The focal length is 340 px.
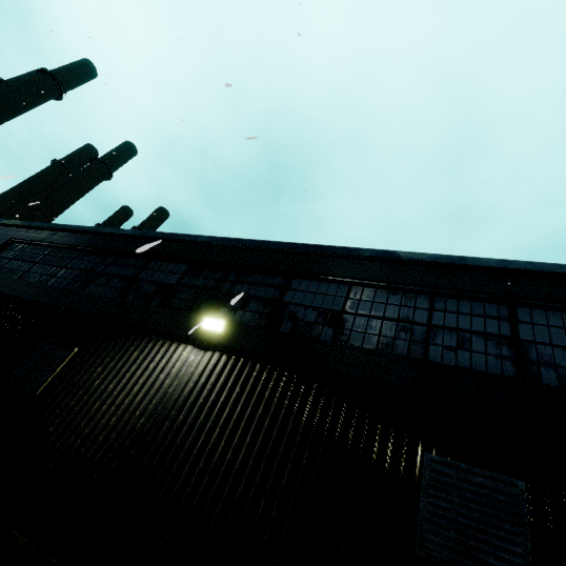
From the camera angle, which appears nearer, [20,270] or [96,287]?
[96,287]

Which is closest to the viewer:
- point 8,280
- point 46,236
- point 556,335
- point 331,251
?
point 556,335

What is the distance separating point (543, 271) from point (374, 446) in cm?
404

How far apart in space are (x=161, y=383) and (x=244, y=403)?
61.7 inches

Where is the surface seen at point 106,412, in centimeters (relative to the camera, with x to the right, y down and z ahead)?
(-285, 210, 549)

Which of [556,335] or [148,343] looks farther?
[148,343]

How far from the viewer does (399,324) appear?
5.72 metres

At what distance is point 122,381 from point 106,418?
0.64 metres

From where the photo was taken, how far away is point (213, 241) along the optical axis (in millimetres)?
8116

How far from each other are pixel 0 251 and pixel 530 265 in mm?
14079

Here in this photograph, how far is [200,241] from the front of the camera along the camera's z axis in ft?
27.1

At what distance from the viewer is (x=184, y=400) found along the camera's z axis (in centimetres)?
536

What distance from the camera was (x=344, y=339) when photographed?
5.73 metres

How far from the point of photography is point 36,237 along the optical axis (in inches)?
414

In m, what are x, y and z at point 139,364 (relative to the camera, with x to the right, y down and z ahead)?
(-2.58, 1.46, 6.06)

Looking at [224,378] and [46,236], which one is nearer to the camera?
[224,378]

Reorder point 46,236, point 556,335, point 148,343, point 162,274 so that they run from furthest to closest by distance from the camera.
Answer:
point 46,236 → point 162,274 → point 148,343 → point 556,335

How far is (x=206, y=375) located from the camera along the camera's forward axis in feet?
18.4

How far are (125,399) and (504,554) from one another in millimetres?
5301

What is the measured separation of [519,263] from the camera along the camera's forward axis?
5.74 meters

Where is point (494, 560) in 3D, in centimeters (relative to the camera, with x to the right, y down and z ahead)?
(207, 271, 341)

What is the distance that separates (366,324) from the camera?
585 cm

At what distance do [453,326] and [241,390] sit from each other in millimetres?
3543
